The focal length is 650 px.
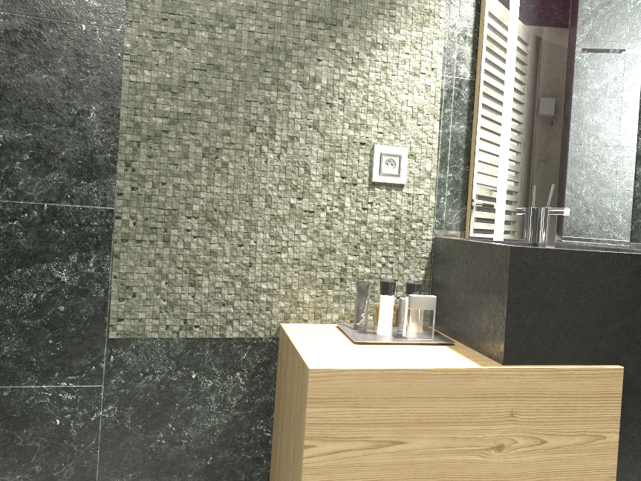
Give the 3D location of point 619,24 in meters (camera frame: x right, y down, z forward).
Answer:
(1.14, -0.83, 2.34)

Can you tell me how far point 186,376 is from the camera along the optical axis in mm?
2183

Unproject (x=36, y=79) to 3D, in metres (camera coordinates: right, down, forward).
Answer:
(-0.83, -0.48, 2.07)

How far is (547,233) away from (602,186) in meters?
0.35

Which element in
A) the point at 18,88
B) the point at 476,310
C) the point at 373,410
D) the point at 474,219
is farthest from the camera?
the point at 474,219

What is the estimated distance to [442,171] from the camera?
2294 mm

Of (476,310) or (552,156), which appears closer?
(476,310)

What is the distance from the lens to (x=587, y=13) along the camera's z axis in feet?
7.58

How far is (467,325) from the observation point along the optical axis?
196 centimetres

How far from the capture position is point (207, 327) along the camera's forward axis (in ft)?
7.16

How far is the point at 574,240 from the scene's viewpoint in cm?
234

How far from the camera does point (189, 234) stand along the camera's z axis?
216 centimetres

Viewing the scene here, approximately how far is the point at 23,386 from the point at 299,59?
1317 millimetres

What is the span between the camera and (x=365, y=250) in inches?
88.8

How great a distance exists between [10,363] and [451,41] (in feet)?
5.77

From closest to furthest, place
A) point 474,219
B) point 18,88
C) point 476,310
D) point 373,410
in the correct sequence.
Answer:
point 373,410 → point 476,310 → point 18,88 → point 474,219

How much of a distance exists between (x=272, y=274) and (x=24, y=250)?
0.73 meters

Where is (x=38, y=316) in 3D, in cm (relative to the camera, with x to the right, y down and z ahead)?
(-83, 23, 210)

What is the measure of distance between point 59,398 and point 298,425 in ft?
2.79

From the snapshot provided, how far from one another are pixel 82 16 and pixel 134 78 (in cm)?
23

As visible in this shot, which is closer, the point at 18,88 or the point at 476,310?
the point at 476,310

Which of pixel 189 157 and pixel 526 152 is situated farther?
pixel 526 152

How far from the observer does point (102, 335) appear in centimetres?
214
